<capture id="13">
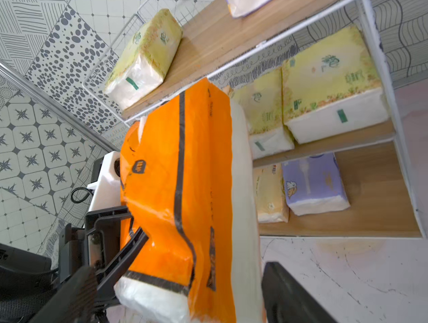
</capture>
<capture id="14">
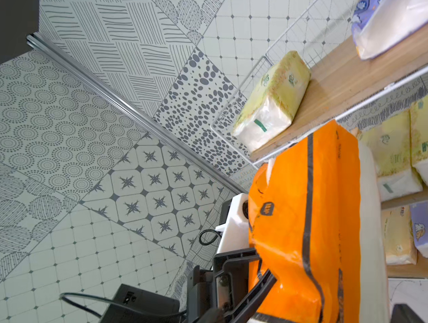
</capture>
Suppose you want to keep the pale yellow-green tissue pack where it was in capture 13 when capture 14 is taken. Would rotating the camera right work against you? No.
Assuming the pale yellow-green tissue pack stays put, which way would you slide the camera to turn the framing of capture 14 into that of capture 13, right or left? Right.
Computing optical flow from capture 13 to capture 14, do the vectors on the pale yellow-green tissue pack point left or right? Right.
